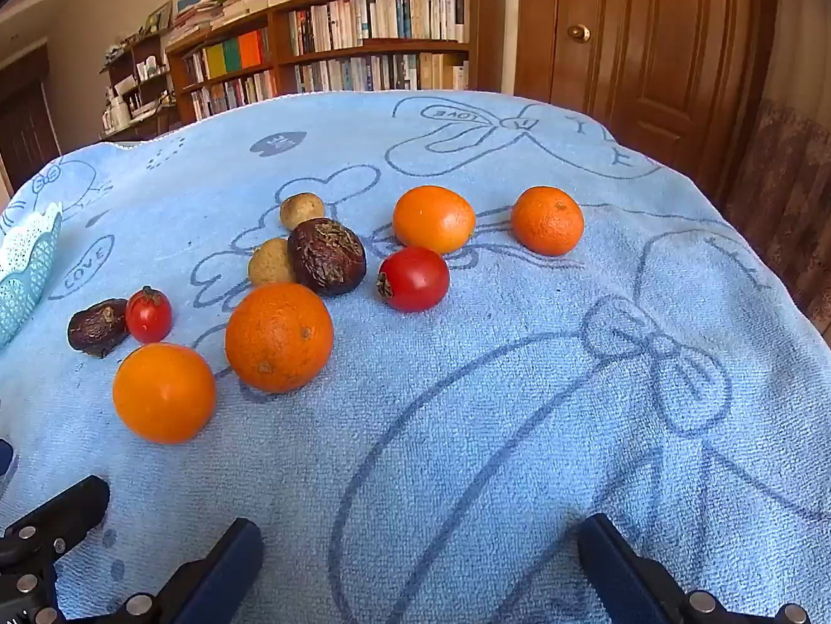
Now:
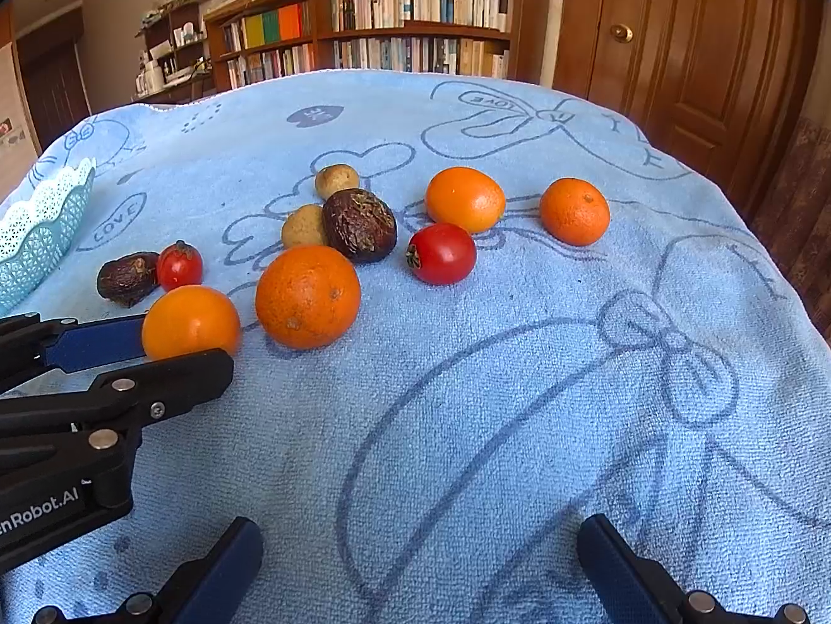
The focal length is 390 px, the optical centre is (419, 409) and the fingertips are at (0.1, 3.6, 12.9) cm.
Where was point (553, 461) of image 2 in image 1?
[547, 487]
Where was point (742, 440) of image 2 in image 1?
[739, 443]
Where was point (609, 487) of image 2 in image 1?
[606, 508]
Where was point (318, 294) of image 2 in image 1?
[289, 335]
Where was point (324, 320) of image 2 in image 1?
[297, 361]
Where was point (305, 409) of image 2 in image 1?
[285, 455]
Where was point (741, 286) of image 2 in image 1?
[723, 281]
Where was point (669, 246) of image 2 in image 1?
[646, 246]
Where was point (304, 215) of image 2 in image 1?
[269, 250]
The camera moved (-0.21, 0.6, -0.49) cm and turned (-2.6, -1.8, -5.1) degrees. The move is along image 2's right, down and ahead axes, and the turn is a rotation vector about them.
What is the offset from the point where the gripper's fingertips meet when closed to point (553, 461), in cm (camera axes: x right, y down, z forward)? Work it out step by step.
Match in image 1: (547, 487)
Lens distortion: too large to triangulate
Depth by eye ≈ 12.1 cm
Right of the camera ≈ 4.4 cm
Down from the camera ≈ 1.7 cm
From the fingertips = (right, down, depth) - fingertips = (4.4, 1.7, 12.1) - (0.1, 3.6, 12.9) = (4.3, -1.9, -0.8) cm
Would the fingertips close on that exact spot? no
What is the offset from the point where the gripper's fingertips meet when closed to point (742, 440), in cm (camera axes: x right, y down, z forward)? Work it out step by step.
Match in image 1: (739, 443)
Lens distortion: too large to triangulate
Depth by eye ≈ 11.2 cm
Right of the camera ≈ 12.5 cm
Down from the camera ≈ 1.2 cm
From the fingertips = (right, down, depth) - fingertips = (12.5, 1.2, 11.2) - (0.1, 3.6, 12.9) = (12.4, -2.4, -1.7) cm
Would the fingertips close on that exact spot? no
